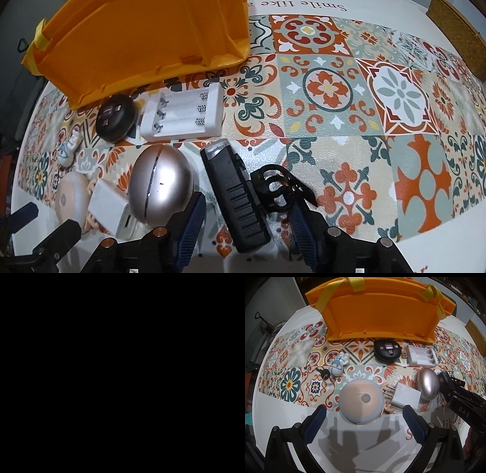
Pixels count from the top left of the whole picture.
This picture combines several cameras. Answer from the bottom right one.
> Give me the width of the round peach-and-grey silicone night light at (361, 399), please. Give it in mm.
68 millimeters
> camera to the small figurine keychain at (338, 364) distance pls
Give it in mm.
161 millimeters
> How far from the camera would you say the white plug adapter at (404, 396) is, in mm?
134 millimeters
